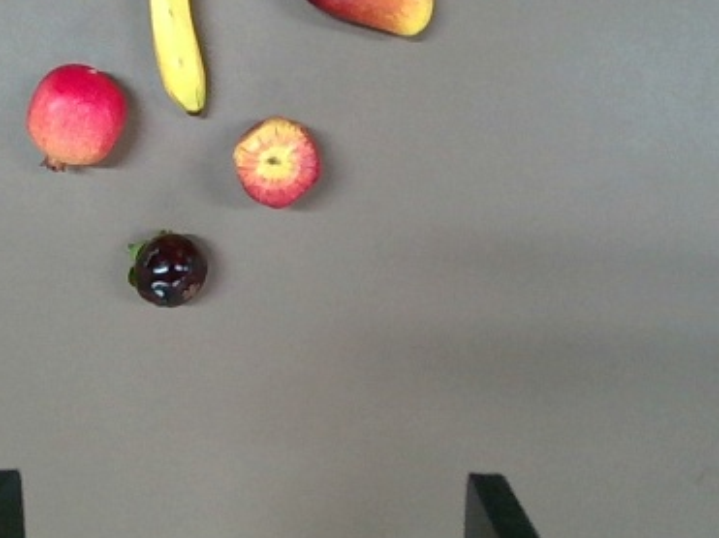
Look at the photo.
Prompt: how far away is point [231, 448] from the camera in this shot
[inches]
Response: 26.5 inches

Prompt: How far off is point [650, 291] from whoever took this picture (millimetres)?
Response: 668 millimetres

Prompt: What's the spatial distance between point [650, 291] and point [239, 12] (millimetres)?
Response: 422 millimetres

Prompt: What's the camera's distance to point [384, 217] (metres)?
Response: 0.643 metres

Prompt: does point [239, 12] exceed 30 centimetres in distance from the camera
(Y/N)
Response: Y

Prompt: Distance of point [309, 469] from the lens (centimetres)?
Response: 68.0 centimetres

